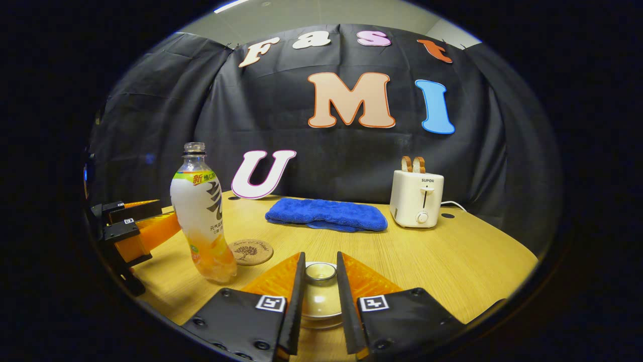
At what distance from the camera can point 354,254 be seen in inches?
11.23

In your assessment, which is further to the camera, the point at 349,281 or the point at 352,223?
the point at 352,223

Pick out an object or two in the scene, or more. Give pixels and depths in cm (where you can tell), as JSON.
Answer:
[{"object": "teacup lid", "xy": [320, 291], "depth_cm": 9.9}, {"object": "saucer", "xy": [321, 322]}]

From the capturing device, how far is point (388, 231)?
38.8cm

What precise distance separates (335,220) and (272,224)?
7.03 inches

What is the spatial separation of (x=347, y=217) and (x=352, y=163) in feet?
1.14

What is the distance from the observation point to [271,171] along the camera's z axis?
0.75 meters

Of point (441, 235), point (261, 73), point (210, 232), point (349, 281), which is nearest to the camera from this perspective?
point (349, 281)

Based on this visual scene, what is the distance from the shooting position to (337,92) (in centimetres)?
62.4

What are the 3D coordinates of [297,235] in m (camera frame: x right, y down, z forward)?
(-0.061, 0.137, 0.367)

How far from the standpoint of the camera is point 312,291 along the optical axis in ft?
0.33

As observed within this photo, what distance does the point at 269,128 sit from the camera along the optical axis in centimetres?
74.6

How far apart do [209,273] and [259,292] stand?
0.466 ft

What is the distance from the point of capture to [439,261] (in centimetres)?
21.7

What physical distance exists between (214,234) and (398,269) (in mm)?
285

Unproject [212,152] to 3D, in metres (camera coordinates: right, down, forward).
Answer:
(-0.725, -0.246, 0.856)

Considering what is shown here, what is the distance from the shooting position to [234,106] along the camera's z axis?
78.0 centimetres

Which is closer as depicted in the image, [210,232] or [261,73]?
[210,232]
